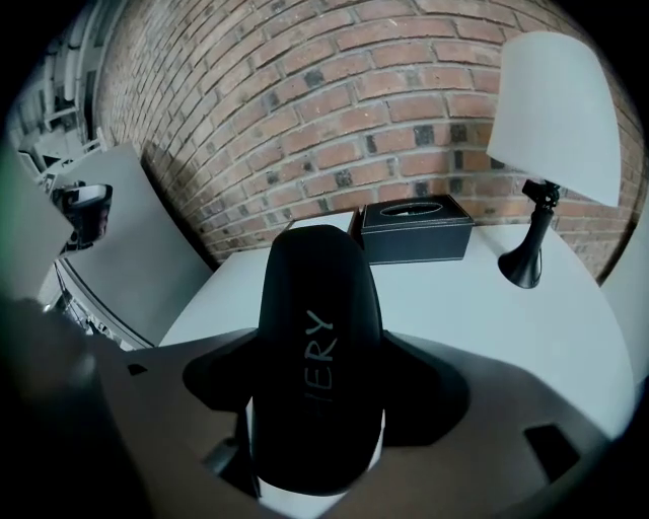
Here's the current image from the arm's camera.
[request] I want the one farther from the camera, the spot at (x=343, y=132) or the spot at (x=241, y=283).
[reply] The spot at (x=241, y=283).
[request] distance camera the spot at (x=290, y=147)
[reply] ~322 millimeters.
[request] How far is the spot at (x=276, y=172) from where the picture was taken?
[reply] ~376 millimeters.
